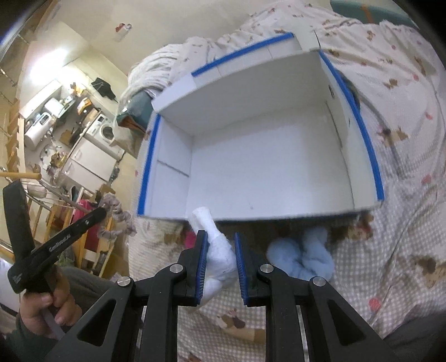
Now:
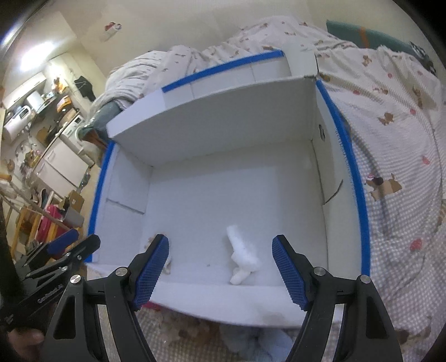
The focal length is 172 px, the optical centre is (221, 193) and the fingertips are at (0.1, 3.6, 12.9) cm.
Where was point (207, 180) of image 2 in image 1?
[243, 140]
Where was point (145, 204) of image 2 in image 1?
[189, 168]
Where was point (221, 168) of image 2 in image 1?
[253, 130]
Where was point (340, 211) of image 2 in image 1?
[353, 152]
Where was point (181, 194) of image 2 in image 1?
[222, 154]
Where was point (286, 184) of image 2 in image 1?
[308, 136]
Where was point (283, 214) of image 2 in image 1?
[308, 160]
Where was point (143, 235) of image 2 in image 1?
[189, 194]
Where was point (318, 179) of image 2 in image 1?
[335, 130]
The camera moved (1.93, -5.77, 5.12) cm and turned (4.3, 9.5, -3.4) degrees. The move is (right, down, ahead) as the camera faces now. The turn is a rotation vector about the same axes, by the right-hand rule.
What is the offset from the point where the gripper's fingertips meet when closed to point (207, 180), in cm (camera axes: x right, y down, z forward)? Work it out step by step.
Same point in image 1: (243, 140)
Lens distortion: too large to triangulate
Estimated depth ≈ 28.8 cm
Right of the camera = (x - centre x) · depth / focal length = (207 - 221) · 28.8 / 172 = -2.3 cm
Down from the camera = (y - centre y) · depth / focal length = (180 - 193) · 28.8 / 172 = -2.2 cm
Offset = (right, down, depth) - fingertips = (-2.3, -2.2, 28.8) - (0.1, 3.6, 12.9) = (-2.4, -5.8, 15.9) cm
Would the fingertips close on that exact spot? no
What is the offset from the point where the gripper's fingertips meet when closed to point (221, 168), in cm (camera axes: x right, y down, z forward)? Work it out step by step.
Same point in image 1: (253, 130)
Lens distortion: too large to triangulate
Estimated depth ≈ 28.6 cm
Right of the camera = (x - centre x) · depth / focal length = (221 - 221) · 28.6 / 172 = 0.0 cm
Down from the camera = (y - centre y) · depth / focal length = (168 - 193) · 28.6 / 172 = -4.2 cm
Offset = (right, down, depth) - fingertips = (0.0, -4.2, 28.6) - (0.1, 3.6, 12.9) = (-0.1, -7.8, 15.7) cm
Would the fingertips close on that exact spot? no
